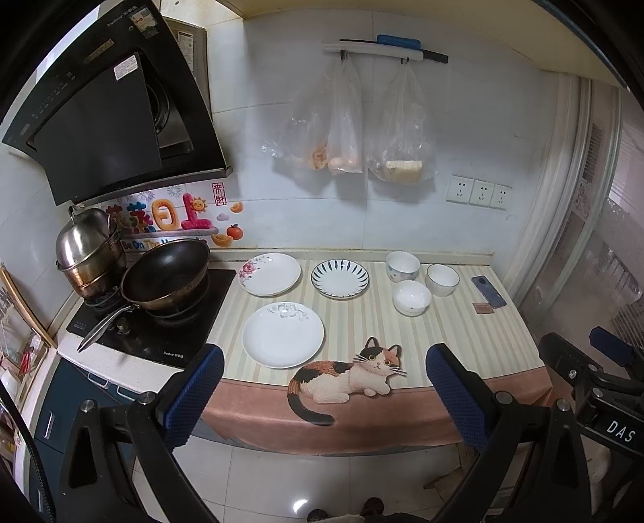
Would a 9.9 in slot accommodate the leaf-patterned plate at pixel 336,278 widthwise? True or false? True.
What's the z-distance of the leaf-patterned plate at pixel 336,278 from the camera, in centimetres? 79.7 cm.
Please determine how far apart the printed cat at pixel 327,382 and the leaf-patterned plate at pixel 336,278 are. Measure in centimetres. 36.2 cm.
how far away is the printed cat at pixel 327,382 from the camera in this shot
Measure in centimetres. 52.0 cm.
